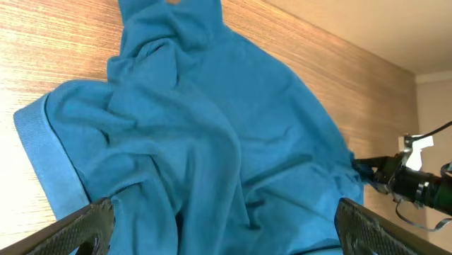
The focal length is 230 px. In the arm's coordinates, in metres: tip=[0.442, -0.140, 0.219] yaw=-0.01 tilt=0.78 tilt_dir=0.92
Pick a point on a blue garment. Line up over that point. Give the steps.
Blue garment: pixel (201, 138)
Where the gripper would land: (137, 177)
Gap right in the image: about 0.078 m
Gap up in the image: about 0.051 m
Image right, in the arm's axes = (cos(yaw), sin(yaw)) = (cos(-0.01), sin(-0.01)) = (1.000, -0.010)
Image up, in the arm's axes = (-sin(yaw), cos(yaw)) = (0.010, 1.000)
Move = gap right * image right + gap up * image up = 0.078 * (1.000, -0.010) + 0.051 * (0.010, 1.000) = (0.079, 0.050) m
New position = tip + move = (0.442, -0.140) + (0.079, 0.050) = (0.521, -0.090) m
Distance to move = sqrt(0.079^2 + 0.050^2) = 0.093 m
Lined up before the move (within 0.02 m)? 0.093 >= 0.02, so no
